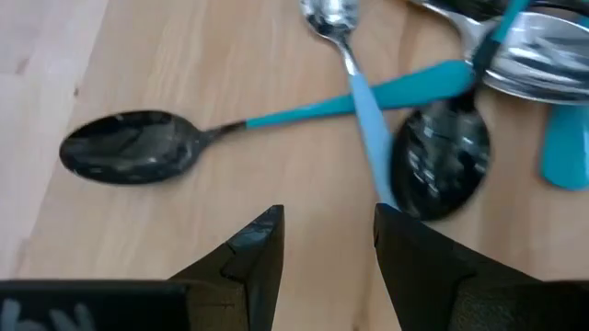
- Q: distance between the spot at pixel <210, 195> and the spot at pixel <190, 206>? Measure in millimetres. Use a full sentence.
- As the crow flies, the spot at pixel <210, 195> to the spot at pixel <190, 206> is 12 mm.
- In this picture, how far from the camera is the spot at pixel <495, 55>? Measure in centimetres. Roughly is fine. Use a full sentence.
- The spot at pixel <495, 55> lies at roughly 14 cm from the camera.
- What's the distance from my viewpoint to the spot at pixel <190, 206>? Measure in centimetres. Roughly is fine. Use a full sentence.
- In camera coordinates, the spot at pixel <190, 206> has a depth of 16 cm.
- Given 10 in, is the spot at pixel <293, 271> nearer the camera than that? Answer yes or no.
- yes
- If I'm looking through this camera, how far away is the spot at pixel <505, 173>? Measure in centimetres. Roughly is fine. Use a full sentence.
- From where the picture was taken, the spot at pixel <505, 173> is about 14 cm away.
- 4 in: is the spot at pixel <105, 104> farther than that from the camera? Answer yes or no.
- yes
